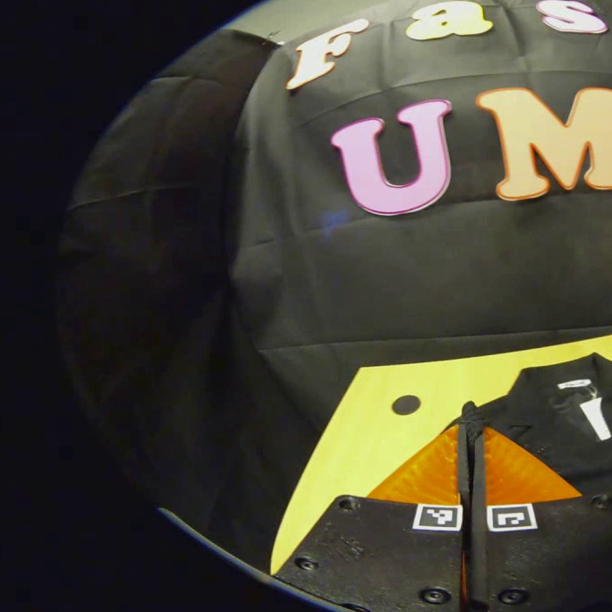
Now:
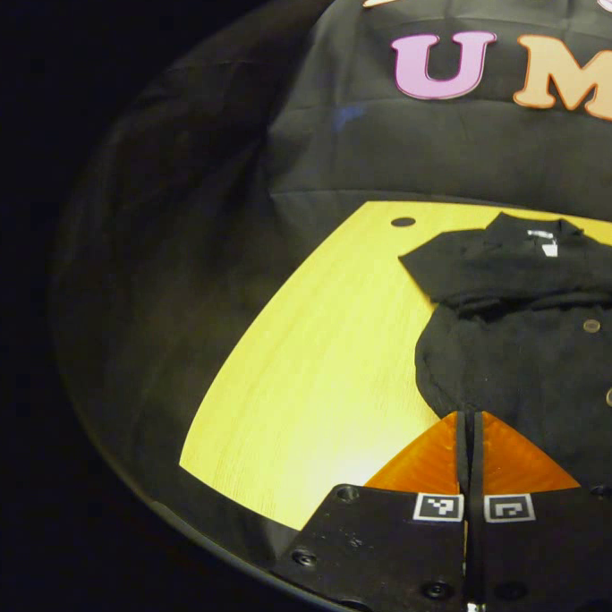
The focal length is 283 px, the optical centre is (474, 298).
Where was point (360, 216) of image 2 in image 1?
[355, 396]
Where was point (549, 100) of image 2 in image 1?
[542, 184]
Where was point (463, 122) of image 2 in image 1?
[447, 239]
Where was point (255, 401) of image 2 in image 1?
out of view
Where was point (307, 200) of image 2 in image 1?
[301, 357]
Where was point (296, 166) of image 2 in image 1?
[274, 316]
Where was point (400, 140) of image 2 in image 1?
[378, 276]
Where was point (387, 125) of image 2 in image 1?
[358, 260]
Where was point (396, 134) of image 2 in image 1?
[371, 270]
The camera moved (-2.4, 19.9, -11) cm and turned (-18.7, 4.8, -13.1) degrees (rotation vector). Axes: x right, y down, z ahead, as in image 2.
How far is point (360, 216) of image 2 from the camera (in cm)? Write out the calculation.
In image 1: (355, 396)
Lens distortion: too large to triangulate
Estimated depth ≈ 59.4 cm
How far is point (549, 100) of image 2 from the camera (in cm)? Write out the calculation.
In image 1: (542, 184)
Lens distortion: too large to triangulate
Estimated depth ≈ 54.8 cm
